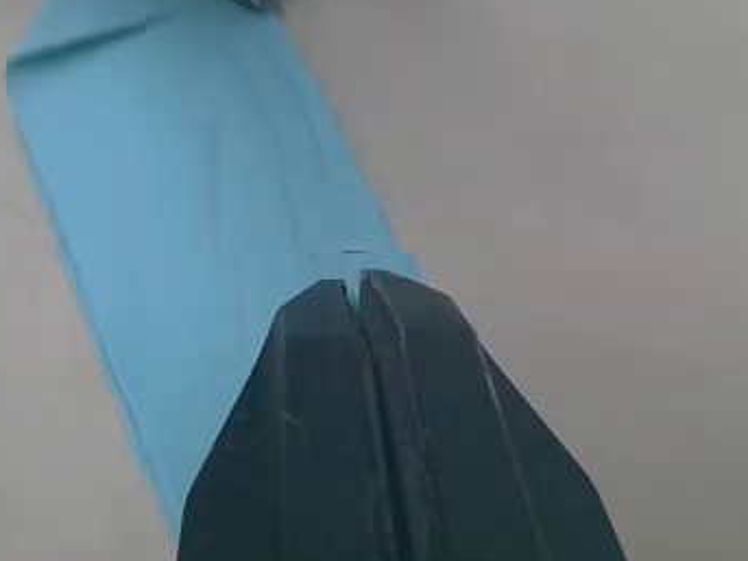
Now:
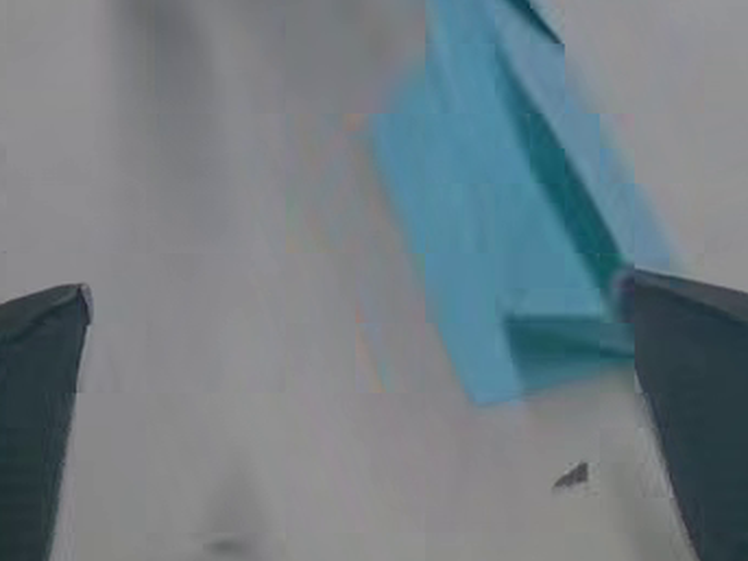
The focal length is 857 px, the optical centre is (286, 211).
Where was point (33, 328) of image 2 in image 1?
on the gripper
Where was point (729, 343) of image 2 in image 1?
on the gripper
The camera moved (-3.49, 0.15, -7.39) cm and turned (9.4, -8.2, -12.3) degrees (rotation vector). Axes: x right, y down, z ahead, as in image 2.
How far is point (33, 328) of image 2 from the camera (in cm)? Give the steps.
In image 1: it moves with the camera, so can't triangulate
Estimated depth ≈ 8.5 cm
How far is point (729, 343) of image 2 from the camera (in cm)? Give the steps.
In image 1: it moves with the camera, so can't triangulate
Estimated depth ≈ 7.8 cm
